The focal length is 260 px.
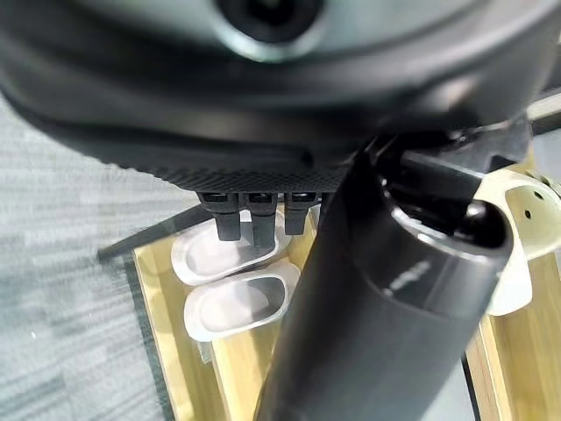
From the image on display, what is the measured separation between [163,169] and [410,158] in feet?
0.191

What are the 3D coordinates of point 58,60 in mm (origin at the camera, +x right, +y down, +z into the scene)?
(-38, -26, 42)

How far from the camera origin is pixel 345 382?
69mm

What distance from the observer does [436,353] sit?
63 millimetres

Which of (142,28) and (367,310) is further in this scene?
(367,310)

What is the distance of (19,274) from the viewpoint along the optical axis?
52.2 cm

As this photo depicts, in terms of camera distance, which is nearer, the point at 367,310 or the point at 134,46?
the point at 134,46

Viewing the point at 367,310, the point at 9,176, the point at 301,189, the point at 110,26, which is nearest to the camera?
the point at 110,26

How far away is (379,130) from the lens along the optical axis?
5.4 centimetres

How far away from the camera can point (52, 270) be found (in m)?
0.561

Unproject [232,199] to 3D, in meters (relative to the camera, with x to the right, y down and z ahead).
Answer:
(-0.026, -0.009, 0.116)

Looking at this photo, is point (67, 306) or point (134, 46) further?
point (67, 306)

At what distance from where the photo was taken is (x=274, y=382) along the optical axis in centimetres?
8.7

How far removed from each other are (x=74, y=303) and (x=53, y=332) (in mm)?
64

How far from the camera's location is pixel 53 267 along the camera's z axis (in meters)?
0.564

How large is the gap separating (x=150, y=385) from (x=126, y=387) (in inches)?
2.27

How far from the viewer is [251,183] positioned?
0.269 feet

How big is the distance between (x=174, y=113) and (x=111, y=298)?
746mm

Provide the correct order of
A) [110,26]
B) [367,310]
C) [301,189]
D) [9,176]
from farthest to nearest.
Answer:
[9,176] > [301,189] > [367,310] > [110,26]

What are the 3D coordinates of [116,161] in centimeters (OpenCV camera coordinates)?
(-4.0, -1.3, 6.1)

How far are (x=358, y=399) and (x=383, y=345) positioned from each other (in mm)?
19

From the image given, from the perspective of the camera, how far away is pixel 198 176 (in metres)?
0.073

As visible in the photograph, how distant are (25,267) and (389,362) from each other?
73.2cm
